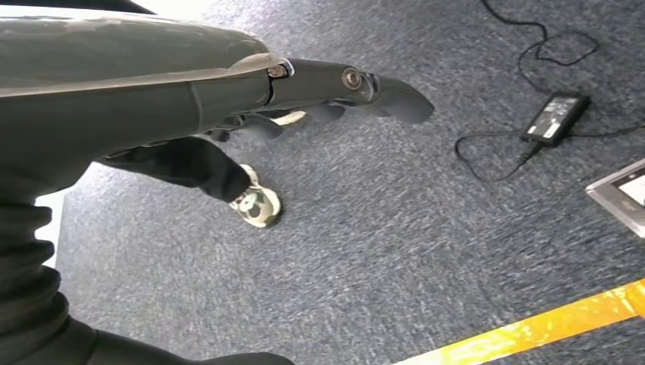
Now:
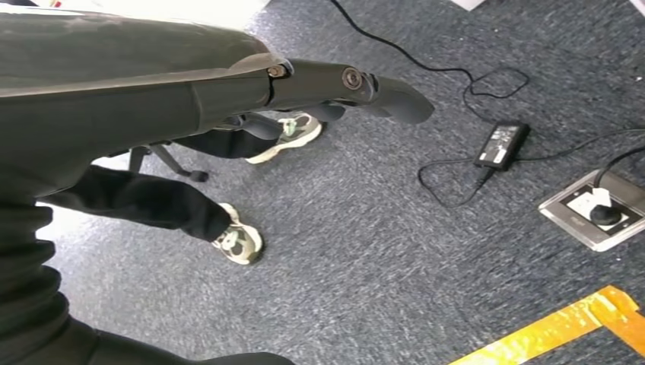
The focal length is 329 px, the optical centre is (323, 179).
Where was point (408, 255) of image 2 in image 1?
[433, 229]
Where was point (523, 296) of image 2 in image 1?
[554, 279]
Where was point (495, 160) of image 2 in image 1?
[545, 134]
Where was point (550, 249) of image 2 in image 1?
[592, 232]
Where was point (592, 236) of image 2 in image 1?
[642, 222]
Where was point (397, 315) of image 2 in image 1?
[415, 289]
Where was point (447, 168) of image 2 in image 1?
[488, 140]
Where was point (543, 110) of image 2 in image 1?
[609, 82]
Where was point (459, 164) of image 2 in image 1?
[503, 137]
